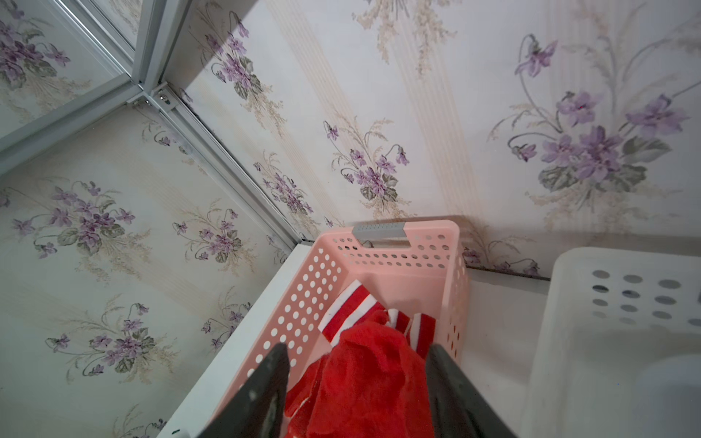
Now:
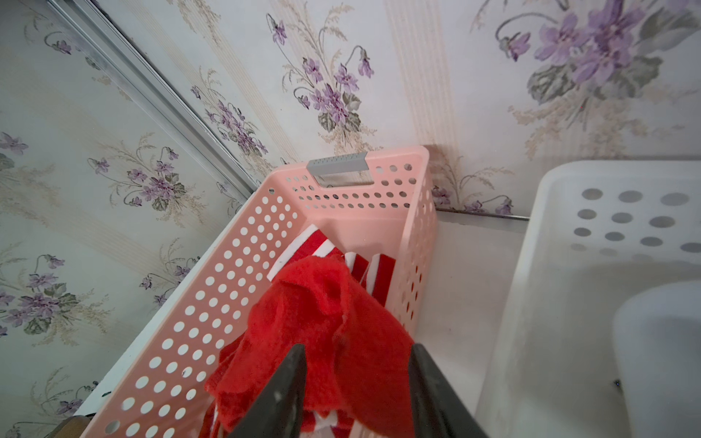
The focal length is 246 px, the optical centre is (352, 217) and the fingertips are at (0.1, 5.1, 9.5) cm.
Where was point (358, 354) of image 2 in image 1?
[418, 408]
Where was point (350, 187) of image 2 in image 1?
[389, 248]
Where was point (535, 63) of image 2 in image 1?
[543, 164]
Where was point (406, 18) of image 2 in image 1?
[435, 130]
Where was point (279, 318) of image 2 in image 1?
[350, 373]
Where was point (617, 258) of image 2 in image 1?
[635, 326]
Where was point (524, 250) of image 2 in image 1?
[545, 321]
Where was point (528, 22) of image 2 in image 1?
[532, 138]
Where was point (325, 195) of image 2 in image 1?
[366, 253]
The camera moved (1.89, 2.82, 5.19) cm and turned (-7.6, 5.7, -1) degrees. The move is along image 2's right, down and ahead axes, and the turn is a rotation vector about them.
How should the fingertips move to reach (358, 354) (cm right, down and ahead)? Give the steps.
Same point in image 1: (418, 408)
Lens distortion: small
Without the rotation = (418, 408) rotated by (7.6, -5.7, 1) degrees = (385, 358)
Shift in x = 385 − 358 = 27 px
Pixels from centre = 385 − 352 = 33 px
Depth = (focal length × move right − pixels from centre × move ahead) ÷ shift = (246 × 1.89 − 33 × 5.19) ÷ 27 = (464.94 − 171.27) ÷ 27 = 293.67 ÷ 27 = 10.9 cm
Right of the camera ≈ 0.3 cm
Down from the camera ≈ 5.6 cm
From the fingertips = (right, down, depth) − fingertips = (0.3, 5.6, 10.9) − (0.1, 5.1, 9.5) = (0.2, 0.5, 1.4) cm
Between the fingers? maybe
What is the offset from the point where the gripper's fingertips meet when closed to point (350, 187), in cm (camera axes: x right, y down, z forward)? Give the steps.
Same point in image 1: (389, 248)
Lens distortion: small, but non-square pixels can throw off triangulation
Depth by eye ≈ 28.3 cm
Right of the camera ≈ -0.3 cm
Down from the camera ≈ -3.3 cm
From the fingertips = (right, down, depth) − fingertips = (-0.3, -3.3, 28.3) − (0.1, 5.1, 9.5) = (-0.4, -8.4, 18.8) cm
Between the fingers? no
